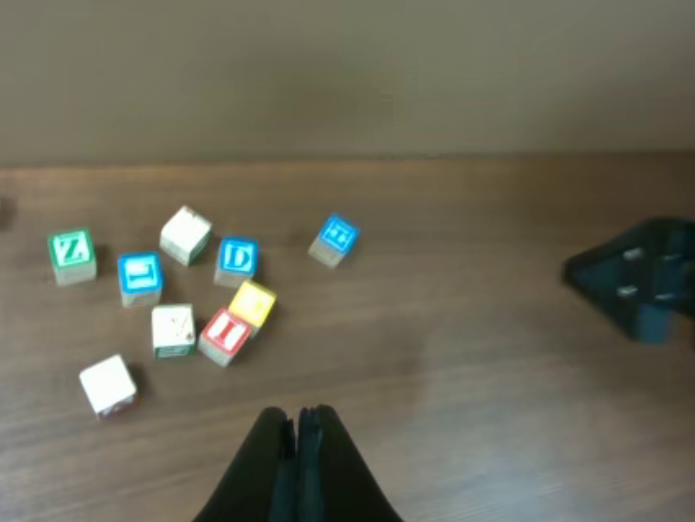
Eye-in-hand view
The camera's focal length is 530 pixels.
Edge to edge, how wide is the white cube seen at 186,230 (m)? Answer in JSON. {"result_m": 0.035}
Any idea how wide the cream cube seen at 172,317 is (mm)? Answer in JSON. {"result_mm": 30}
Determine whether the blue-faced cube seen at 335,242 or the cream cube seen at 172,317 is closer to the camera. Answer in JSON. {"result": "cream cube"}
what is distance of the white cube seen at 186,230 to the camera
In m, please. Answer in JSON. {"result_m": 0.443}
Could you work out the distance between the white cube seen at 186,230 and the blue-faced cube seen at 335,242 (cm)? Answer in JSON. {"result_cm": 13.0}
